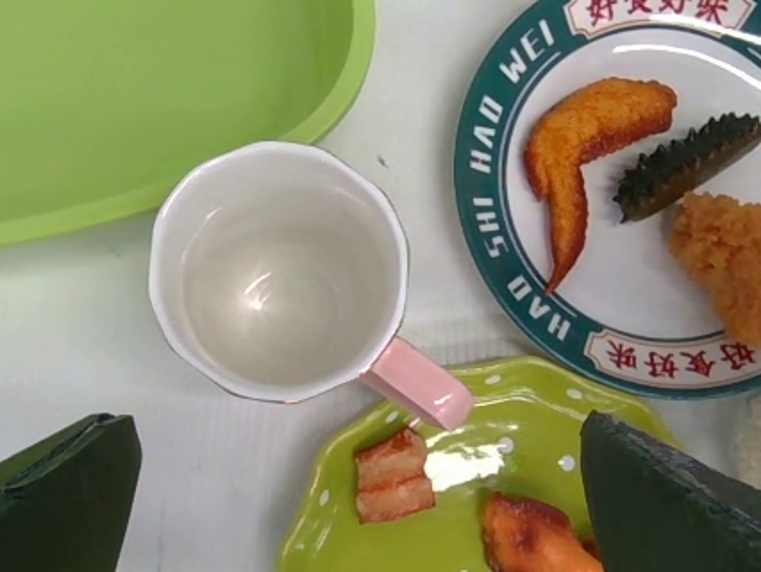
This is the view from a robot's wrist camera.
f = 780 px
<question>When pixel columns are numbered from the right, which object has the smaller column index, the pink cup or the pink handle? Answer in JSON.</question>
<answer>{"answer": "the pink handle"}</answer>
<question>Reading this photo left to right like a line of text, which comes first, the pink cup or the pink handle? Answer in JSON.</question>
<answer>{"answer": "the pink cup"}</answer>
